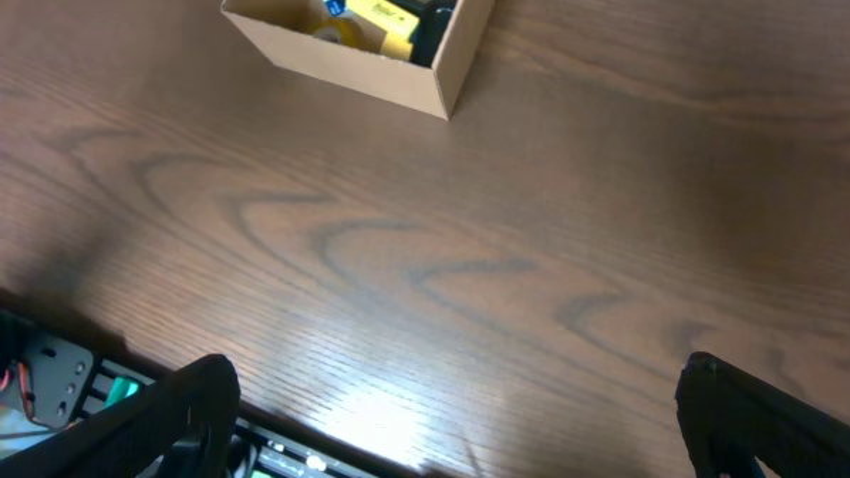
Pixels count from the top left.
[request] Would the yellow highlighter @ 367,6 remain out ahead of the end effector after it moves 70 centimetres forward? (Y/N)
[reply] N
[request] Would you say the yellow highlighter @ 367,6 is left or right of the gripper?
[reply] left
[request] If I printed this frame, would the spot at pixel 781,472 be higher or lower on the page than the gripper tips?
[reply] lower
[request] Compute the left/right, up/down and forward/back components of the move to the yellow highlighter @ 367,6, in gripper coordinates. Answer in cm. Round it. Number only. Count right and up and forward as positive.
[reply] (-8, 7, 41)
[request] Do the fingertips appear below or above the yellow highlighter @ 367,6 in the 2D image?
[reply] below
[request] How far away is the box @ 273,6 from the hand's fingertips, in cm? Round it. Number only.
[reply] 44
